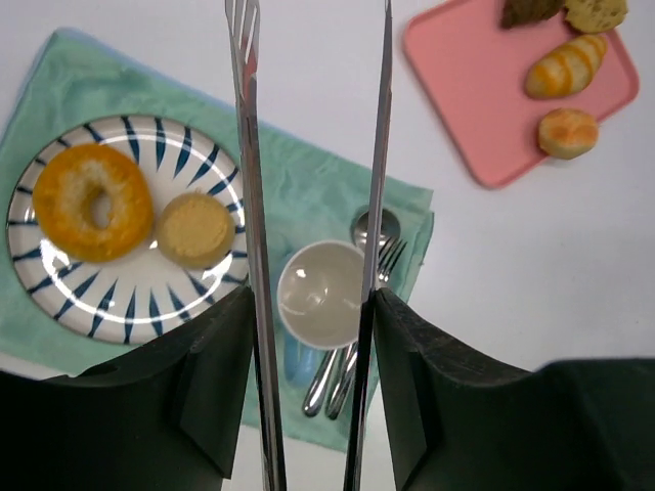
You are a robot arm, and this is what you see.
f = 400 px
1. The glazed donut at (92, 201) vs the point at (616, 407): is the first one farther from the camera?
yes
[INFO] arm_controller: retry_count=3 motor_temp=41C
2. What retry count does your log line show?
3 retries
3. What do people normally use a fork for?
A fork is used for picking up and eating food.
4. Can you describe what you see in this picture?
My gripper is above a white table with a teal cloth, a plate of bread-like items, a white cup, some cutlery and a pink tray with more baked items.
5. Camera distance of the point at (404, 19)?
45.3 cm
